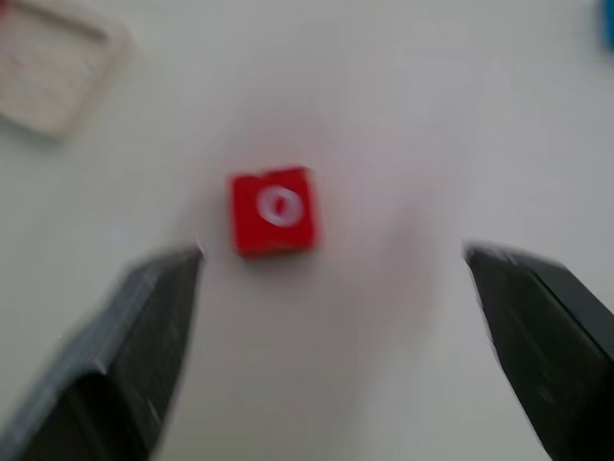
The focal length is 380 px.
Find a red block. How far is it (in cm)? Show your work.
Position in the image: (274, 211)
Edge pixels: (233, 217), (313, 207)
Apparent size = √((313 - 233)² + (217 - 207)²) = 81 px
Physical size ≈ 3.0 cm
Distance = focal length × physical size / apparent size = 380 × 3.0 / 81 = 14.1 cm
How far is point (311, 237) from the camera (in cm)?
13.8
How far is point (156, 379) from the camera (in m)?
0.067
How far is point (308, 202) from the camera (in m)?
0.141
